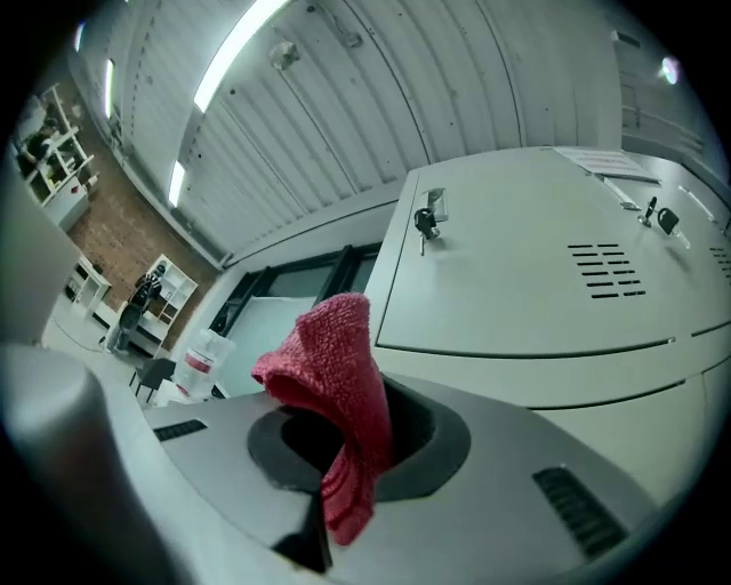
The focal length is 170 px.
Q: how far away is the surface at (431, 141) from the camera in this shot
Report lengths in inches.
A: 39.2 inches, roughly.
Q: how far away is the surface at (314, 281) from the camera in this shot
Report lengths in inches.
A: 75.3 inches, roughly.
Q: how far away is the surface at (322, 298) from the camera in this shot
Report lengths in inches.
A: 53.1 inches, roughly.
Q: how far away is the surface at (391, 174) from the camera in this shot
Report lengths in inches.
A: 51.5 inches, roughly.
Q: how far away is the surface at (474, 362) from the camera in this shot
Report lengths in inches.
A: 3.8 inches, roughly.
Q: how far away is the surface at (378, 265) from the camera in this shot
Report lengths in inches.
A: 8.0 inches, roughly.
